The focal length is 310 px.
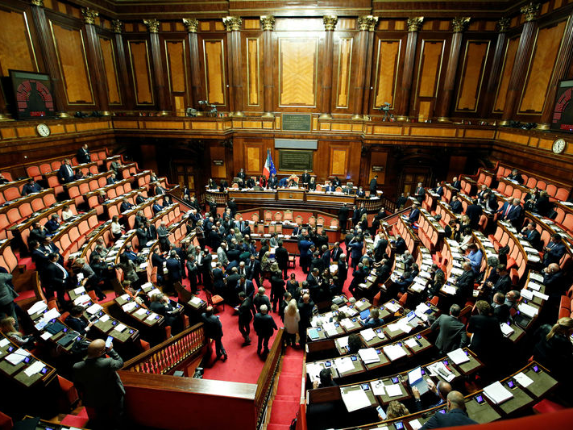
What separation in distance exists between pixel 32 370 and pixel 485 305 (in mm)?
6404

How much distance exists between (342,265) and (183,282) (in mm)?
4737

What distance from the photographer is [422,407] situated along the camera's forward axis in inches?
162

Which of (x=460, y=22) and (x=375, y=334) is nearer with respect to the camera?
(x=375, y=334)

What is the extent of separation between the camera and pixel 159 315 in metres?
6.21

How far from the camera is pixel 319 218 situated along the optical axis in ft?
42.8

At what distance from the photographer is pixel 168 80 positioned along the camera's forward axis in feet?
55.6

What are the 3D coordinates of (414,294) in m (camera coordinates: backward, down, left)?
(-6.80, 1.74, -2.84)

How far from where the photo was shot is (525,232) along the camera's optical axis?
753 centimetres

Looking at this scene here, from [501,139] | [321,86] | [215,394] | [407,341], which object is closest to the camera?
[215,394]

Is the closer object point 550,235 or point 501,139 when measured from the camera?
point 550,235

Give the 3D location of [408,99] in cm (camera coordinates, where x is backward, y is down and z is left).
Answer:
(-1557, -582, -616)

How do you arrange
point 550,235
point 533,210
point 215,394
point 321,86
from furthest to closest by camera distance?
point 321,86, point 533,210, point 550,235, point 215,394

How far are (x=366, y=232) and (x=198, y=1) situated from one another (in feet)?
46.1

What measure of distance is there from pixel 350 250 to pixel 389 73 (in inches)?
411

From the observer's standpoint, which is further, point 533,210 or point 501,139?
point 501,139

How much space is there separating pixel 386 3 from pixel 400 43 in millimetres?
1887

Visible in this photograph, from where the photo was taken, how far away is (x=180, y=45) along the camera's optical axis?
53.9 ft

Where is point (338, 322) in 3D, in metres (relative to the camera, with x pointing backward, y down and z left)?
(-6.29, 2.17, -1.07)

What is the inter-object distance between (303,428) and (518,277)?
5.63m

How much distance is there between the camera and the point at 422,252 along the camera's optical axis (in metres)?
8.42

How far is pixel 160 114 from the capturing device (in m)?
17.1

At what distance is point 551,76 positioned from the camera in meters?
11.0
